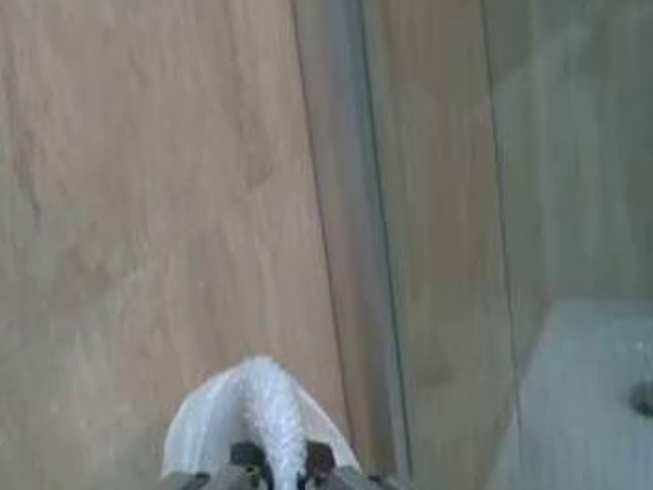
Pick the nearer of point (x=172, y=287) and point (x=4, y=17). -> point (x=4, y=17)
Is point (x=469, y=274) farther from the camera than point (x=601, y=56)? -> yes
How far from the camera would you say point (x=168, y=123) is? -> approx. 31.2 cm
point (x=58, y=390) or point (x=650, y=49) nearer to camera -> point (x=58, y=390)
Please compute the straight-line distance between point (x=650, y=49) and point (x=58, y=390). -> approx. 34.4 cm
